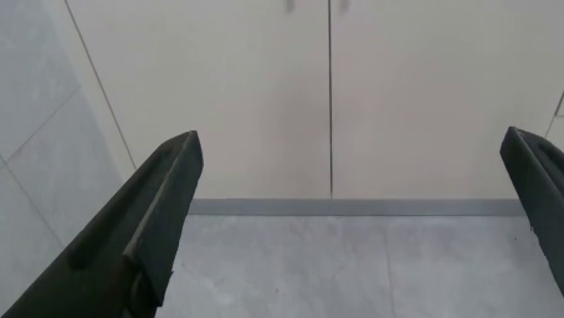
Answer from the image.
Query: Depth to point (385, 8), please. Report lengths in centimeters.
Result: It's about 63.6cm away.
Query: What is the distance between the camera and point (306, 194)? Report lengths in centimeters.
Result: Close to 92.8cm.
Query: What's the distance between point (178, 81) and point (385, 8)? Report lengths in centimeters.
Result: Looks like 38.7cm.
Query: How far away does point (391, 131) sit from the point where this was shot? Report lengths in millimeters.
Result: It's 790mm away.
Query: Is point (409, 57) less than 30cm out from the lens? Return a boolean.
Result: False
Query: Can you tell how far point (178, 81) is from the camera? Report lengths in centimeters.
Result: I'd estimate 76.3cm.
